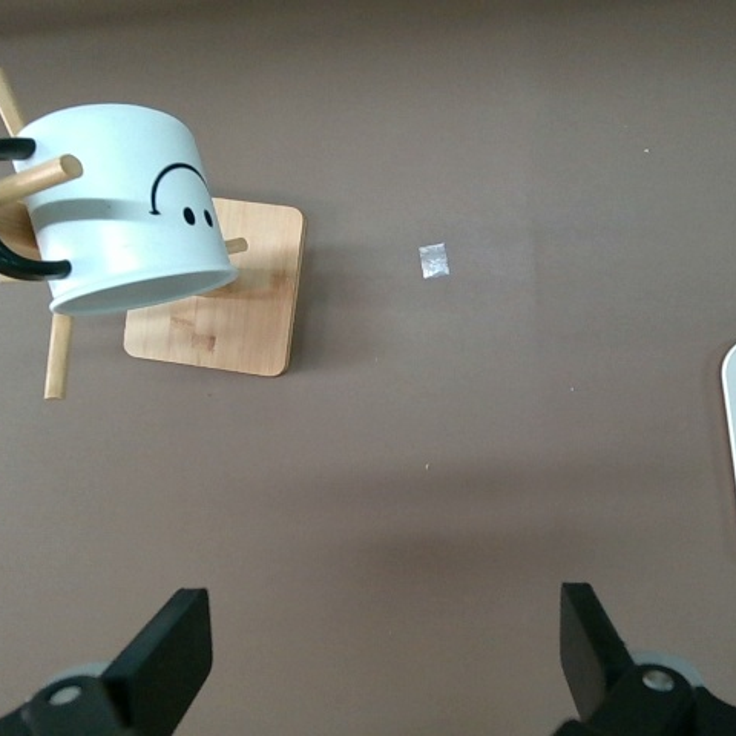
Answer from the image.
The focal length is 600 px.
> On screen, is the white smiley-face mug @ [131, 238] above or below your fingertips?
Above.
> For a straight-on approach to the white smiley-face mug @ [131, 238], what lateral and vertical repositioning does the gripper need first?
Left by 13.3 cm / up by 11.7 cm.
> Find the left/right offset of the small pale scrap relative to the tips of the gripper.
Right by 1.6 cm.
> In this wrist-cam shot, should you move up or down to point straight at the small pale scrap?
Up.
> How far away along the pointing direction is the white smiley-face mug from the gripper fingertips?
13.3 cm.
